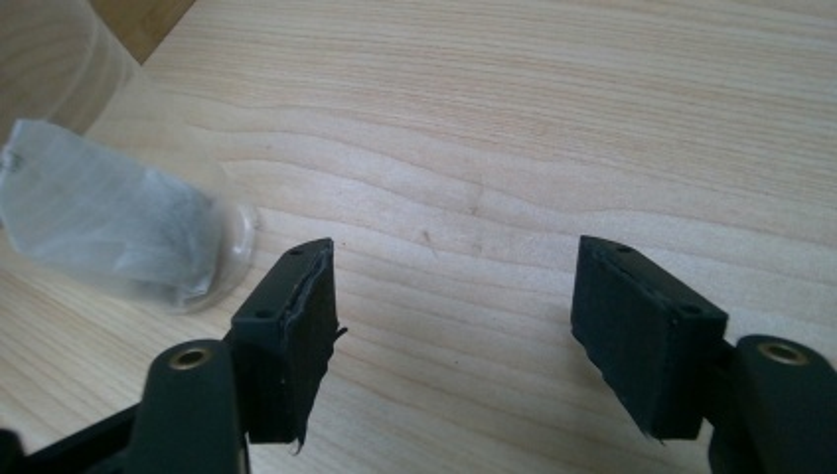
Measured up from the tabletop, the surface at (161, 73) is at 0.0 cm.
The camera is 11.7 cm above the tabletop.
